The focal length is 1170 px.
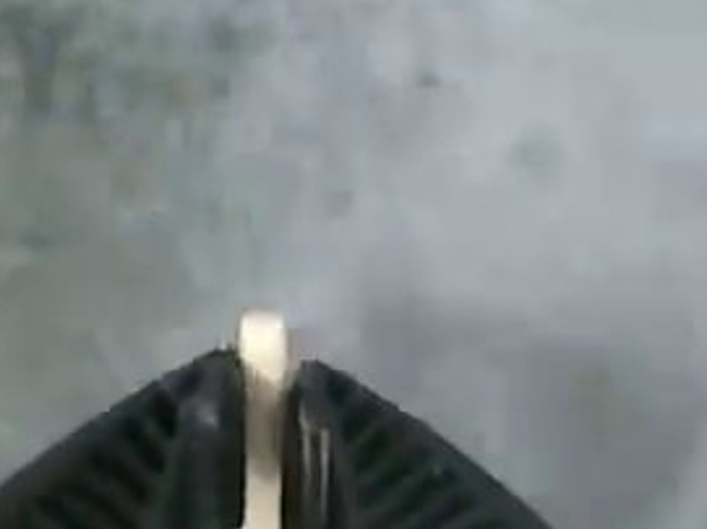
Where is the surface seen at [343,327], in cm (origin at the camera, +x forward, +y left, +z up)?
(16.1, 0.1, -0.9)

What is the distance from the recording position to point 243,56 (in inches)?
5.93

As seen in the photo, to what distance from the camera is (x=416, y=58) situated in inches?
6.00

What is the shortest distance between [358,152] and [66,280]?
4.3cm

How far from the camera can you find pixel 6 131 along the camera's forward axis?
15.1cm

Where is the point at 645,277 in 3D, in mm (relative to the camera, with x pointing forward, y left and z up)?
(162, -40, -2)

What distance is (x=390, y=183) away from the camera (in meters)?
0.156

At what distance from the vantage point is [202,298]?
0.521ft

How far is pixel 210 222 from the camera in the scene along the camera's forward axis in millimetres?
156

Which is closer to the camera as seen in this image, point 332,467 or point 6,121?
point 332,467

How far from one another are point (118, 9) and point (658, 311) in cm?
8.4

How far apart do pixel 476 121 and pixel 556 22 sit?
17 millimetres

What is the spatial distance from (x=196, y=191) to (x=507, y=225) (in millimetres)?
42

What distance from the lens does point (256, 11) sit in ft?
0.490

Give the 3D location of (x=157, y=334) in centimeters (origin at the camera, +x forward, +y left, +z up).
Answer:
(16.0, 2.7, -1.0)

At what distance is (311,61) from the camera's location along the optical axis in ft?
0.497

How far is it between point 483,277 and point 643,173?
2.6 cm

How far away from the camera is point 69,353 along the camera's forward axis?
0.159 m
